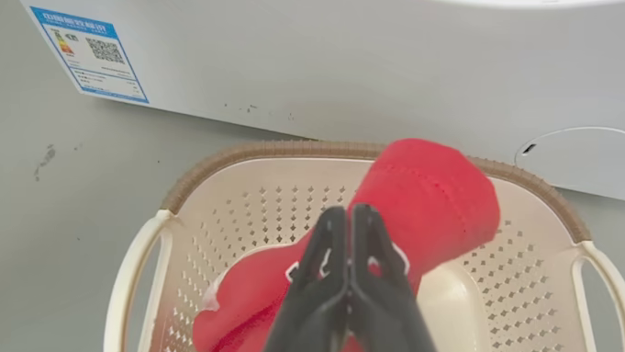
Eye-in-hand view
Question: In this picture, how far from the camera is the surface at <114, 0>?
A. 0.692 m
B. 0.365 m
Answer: B

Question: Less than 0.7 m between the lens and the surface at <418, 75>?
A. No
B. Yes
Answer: B

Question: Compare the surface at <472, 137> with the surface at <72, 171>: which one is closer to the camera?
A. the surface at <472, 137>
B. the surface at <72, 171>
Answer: A

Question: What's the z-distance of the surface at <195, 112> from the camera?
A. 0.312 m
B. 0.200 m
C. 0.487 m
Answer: C

